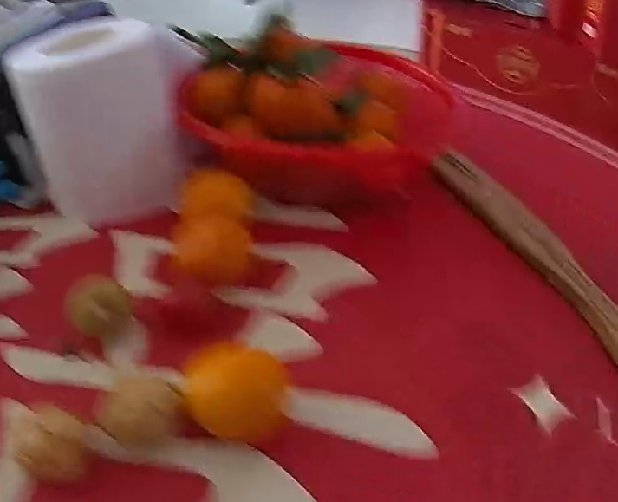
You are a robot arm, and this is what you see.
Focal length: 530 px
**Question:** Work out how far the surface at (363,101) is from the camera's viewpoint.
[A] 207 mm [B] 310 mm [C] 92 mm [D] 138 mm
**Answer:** B

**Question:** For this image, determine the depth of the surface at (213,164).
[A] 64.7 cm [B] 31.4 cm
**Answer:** B

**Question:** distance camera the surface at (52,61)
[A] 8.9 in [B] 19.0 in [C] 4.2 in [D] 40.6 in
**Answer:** A

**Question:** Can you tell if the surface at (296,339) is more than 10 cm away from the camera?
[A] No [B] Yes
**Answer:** B

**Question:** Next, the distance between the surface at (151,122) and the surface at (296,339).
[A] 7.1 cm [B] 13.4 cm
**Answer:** B

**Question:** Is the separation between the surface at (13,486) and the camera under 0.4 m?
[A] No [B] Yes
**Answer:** B

